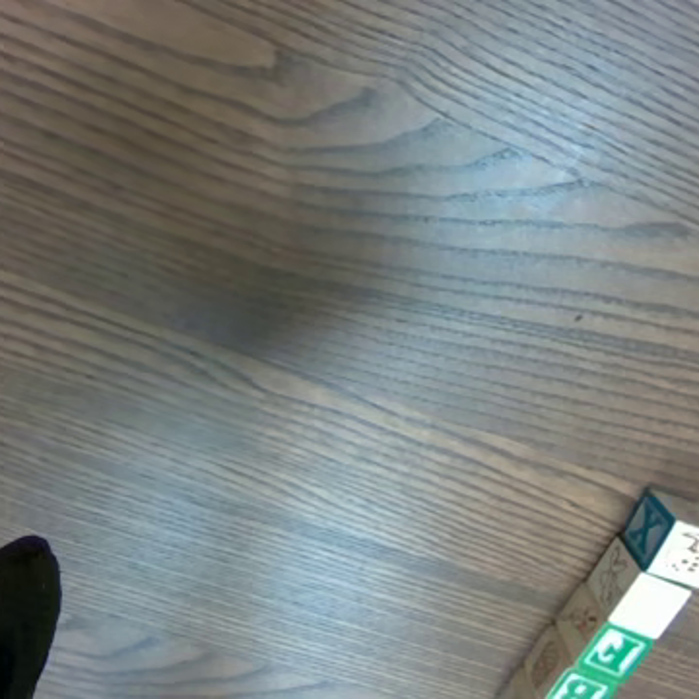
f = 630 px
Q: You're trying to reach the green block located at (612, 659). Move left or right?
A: Right.
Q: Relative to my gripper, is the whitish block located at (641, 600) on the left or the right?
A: Right.
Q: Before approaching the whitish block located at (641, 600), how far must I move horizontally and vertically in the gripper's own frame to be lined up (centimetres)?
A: Right by 12.3 centimetres; down by 16.2 centimetres.
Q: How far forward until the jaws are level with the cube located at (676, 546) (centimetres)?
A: Approximately 14.7 centimetres.
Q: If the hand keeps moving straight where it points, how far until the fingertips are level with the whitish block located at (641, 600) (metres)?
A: Approximately 0.142 metres.
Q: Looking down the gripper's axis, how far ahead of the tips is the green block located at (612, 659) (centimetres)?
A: Approximately 13.7 centimetres.
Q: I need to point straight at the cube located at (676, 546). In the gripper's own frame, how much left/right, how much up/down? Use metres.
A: Right by 0.136 metres; down by 0.133 metres.
